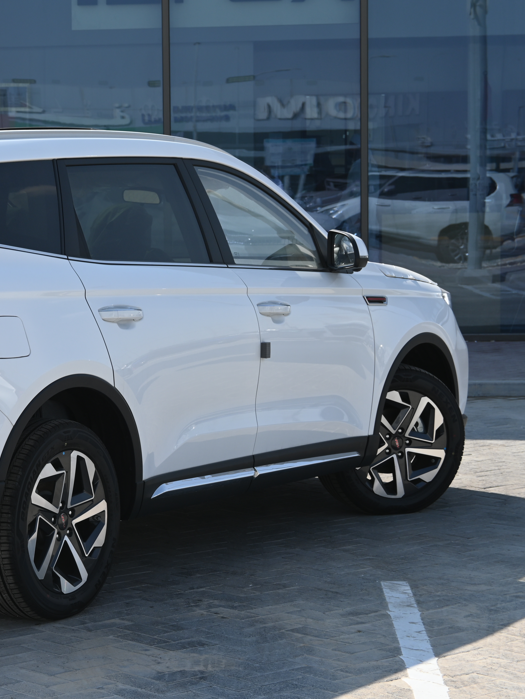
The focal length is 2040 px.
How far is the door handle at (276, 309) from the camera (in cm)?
815.4
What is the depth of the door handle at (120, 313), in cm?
732.2
